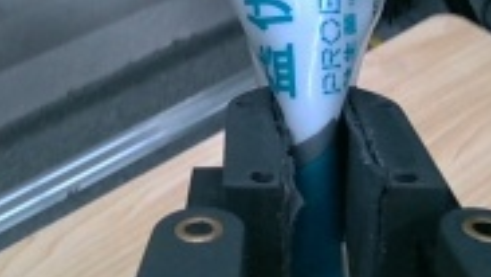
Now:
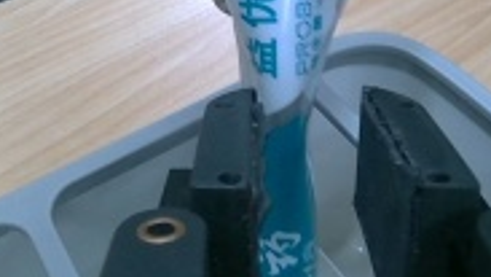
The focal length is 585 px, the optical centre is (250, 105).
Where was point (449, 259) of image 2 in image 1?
on the gripper
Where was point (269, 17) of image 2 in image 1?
moved
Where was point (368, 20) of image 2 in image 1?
hidden
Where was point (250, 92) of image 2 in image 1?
on the gripper
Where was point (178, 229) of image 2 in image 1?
on the gripper
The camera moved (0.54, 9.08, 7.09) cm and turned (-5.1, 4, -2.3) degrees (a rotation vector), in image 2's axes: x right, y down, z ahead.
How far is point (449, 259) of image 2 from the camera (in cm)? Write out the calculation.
Match in image 1: it moves with the camera, so can't triangulate
Depth ≈ 7.7 cm
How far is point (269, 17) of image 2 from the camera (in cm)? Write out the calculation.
Match in image 1: it moved, so can't triangulate
Depth ≈ 9.3 cm
